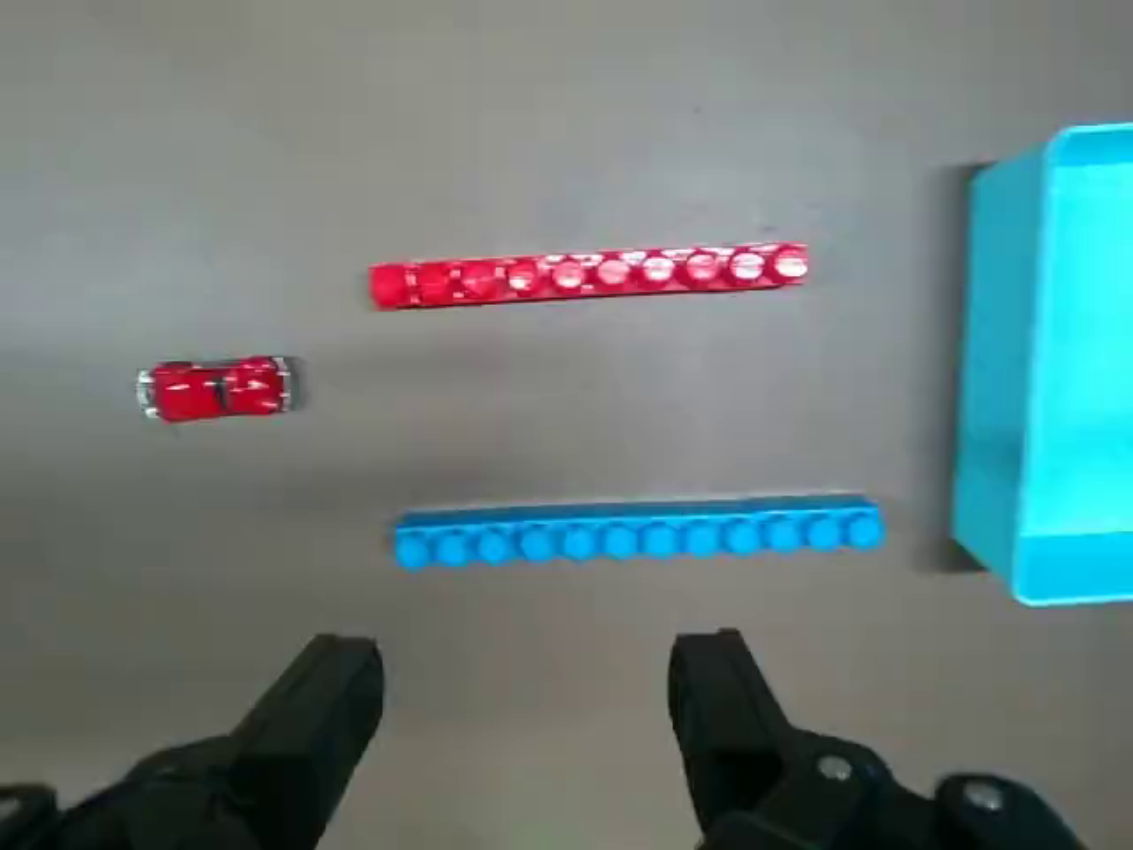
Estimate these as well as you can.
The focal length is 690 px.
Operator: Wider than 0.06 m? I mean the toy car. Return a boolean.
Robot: false
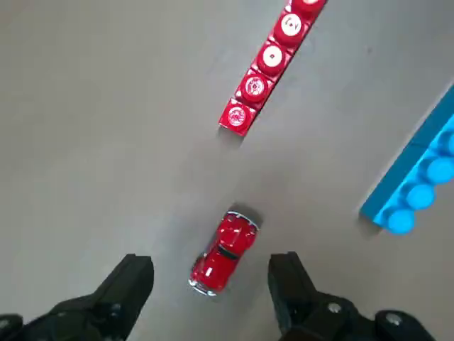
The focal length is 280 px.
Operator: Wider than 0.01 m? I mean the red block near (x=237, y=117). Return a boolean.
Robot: true
